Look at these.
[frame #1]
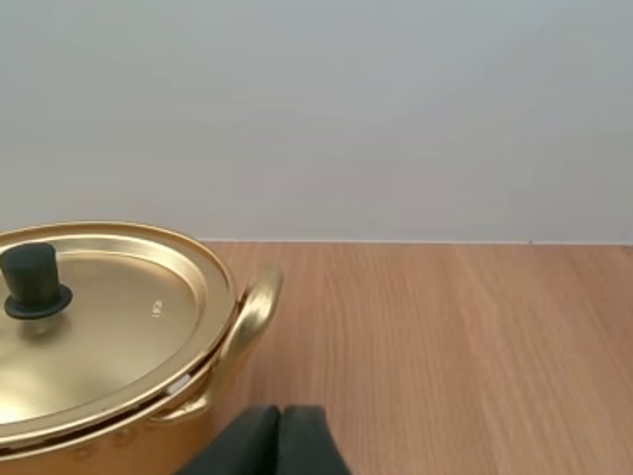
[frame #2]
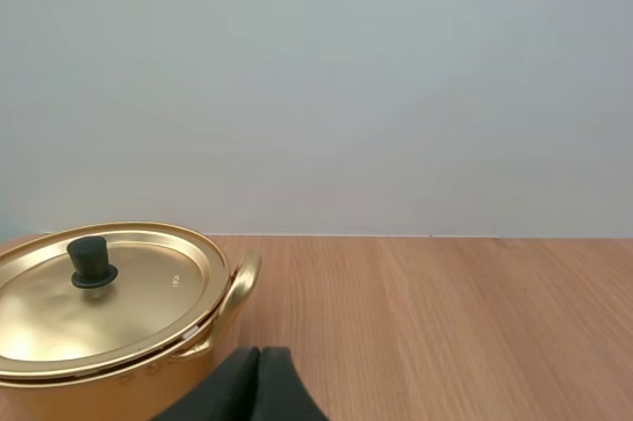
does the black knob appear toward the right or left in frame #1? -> left
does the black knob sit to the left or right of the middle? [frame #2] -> left
